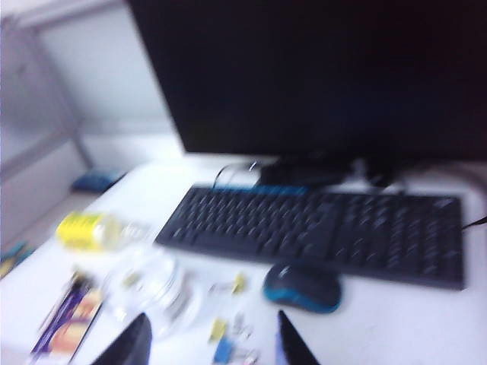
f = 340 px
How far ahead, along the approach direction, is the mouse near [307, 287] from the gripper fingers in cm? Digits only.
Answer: 21.8
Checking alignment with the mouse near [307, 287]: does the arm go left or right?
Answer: right
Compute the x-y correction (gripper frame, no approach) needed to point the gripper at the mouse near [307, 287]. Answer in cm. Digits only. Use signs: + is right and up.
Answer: (7.3, -23.3)
